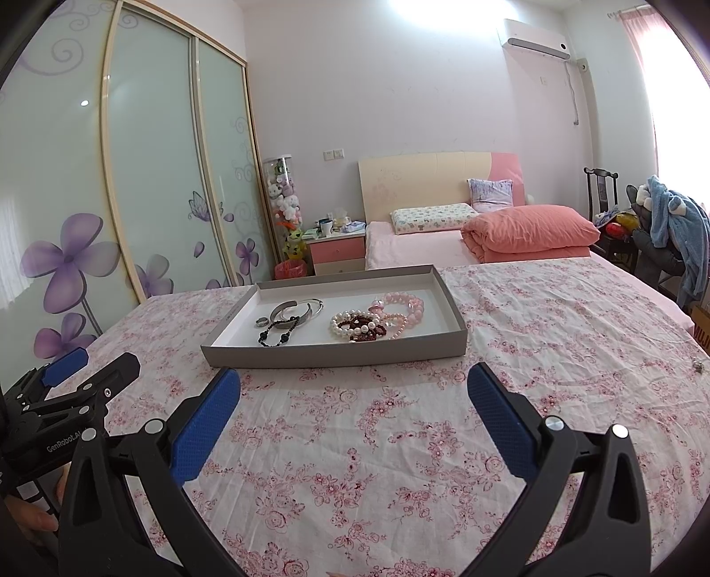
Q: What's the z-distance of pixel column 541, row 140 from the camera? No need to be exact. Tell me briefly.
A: Around 1.9 m.
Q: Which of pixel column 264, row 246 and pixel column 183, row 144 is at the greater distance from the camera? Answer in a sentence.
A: Pixel column 264, row 246 is more distant.
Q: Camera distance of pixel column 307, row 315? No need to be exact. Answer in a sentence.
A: It's 0.4 m away.
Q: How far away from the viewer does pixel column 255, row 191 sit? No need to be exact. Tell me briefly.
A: Maybe 2.2 m.
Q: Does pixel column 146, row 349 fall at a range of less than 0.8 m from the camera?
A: yep
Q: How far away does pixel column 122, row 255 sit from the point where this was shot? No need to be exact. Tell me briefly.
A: About 0.8 m.
